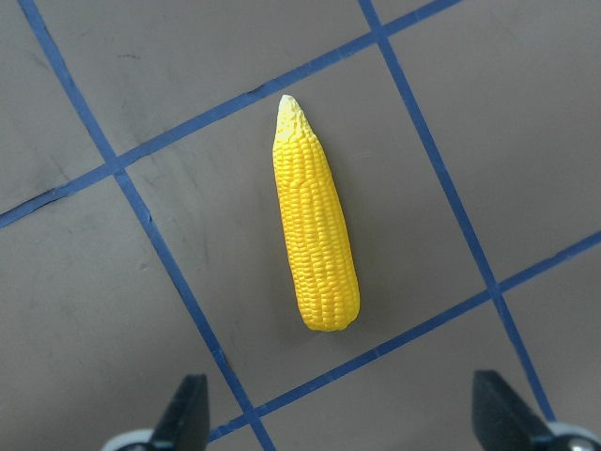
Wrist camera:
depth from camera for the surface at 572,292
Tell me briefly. Depth: 39cm.
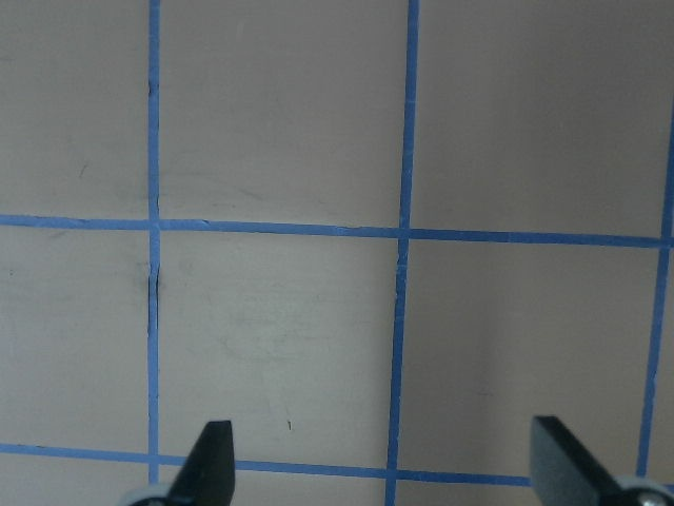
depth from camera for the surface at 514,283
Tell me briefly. Depth: 46cm.
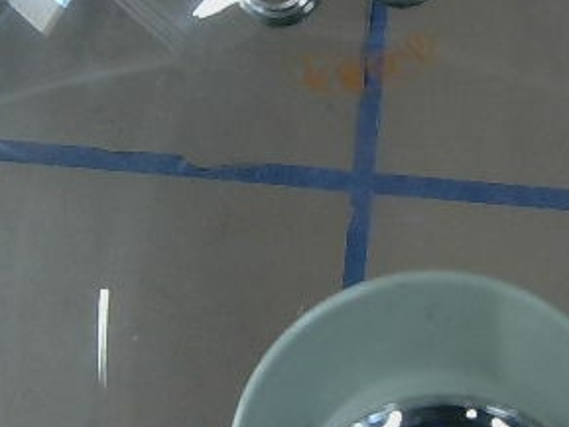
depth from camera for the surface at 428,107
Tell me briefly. Depth: 39cm.
